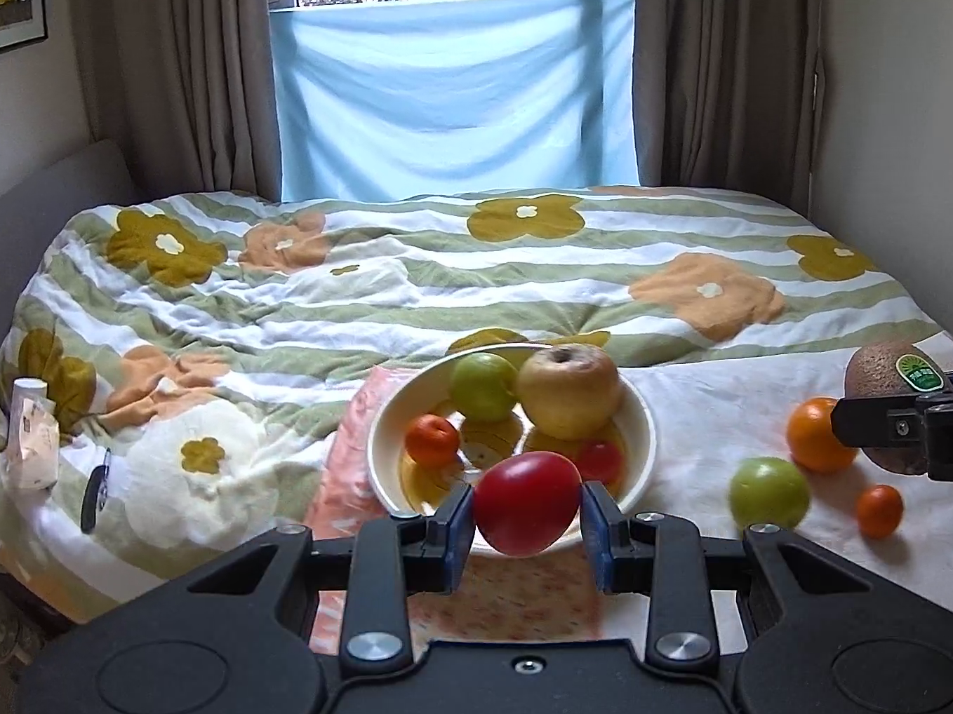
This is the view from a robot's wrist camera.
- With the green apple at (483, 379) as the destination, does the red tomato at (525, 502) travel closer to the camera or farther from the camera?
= farther
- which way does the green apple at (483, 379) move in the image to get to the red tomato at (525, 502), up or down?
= down
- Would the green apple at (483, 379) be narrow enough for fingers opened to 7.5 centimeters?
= yes
